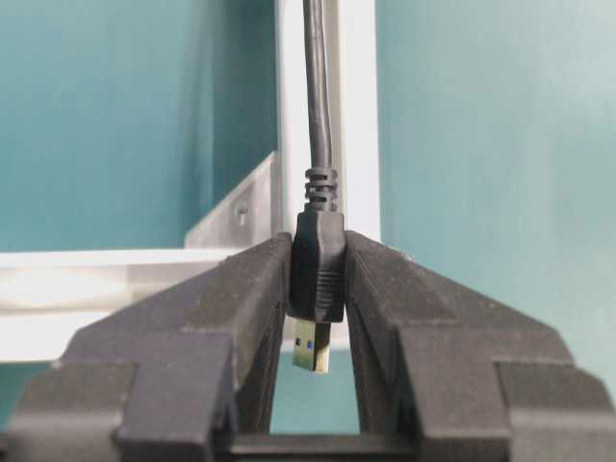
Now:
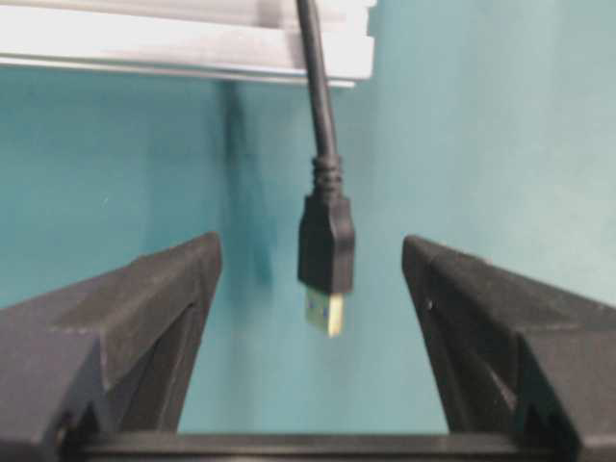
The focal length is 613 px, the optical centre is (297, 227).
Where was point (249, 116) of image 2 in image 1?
[281, 368]
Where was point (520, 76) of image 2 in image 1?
[526, 306]
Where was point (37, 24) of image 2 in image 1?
hidden
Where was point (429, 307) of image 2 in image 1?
on the gripper
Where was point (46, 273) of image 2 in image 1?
out of view
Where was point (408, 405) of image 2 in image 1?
out of view
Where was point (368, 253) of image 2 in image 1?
out of view
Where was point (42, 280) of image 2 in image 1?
out of view
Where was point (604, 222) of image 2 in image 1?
out of view
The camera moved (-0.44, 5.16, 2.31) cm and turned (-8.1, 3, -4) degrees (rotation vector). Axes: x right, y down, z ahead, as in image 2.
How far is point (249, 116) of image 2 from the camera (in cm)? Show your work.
Same point in image 1: (281, 368)
Lens distortion: small
With the camera's turn undone = (281, 368) rotated by (8.1, -3, 4) degrees = (243, 277)
Shift in y = 277 - 116 = 161 px
Pixels from centre = 277 - 227 = 50 px
Depth = (focal length * move down - pixels from centre * move ahead) / shift = (613 * 5.16 - 50 * 2.31) / 161 = (3163.08 - 115.5) / 161 = 3047.58 / 161 = 18.9 cm
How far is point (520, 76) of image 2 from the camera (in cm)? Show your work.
Same point in image 1: (526, 306)
Lens distortion: small
With the camera's turn undone = (526, 306) rotated by (8.1, -3, 4) degrees = (485, 233)
Shift in y = 233 - 76 = 157 px
Pixels from centre = 233 - 227 = 6 px
Depth = (focal length * move down - pixels from centre * move ahead) / shift = (613 * 5.16 - 6 * 2.31) / 157 = (3163.08 - 13.86) / 157 = 3149.22 / 157 = 20.1 cm
